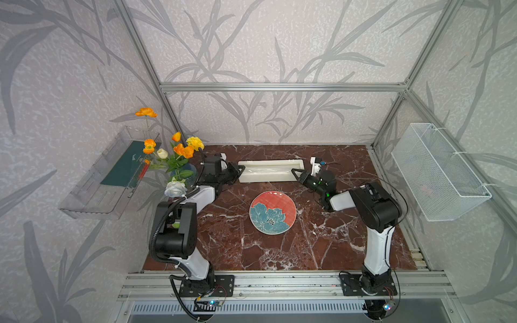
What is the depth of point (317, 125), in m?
1.174
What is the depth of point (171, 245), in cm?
46.5
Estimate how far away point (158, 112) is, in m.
0.985
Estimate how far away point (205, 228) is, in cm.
89.9
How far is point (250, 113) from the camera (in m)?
1.109
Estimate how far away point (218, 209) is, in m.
0.963
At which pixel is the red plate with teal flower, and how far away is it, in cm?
(272, 213), 93.4 cm
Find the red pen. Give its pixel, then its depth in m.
(146, 167), 0.714 m
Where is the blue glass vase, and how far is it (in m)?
(188, 166), 0.932 m
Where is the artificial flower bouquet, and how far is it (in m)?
(180, 152), 0.738 m
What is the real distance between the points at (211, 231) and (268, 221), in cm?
25.7
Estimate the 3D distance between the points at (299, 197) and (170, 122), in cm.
81.0
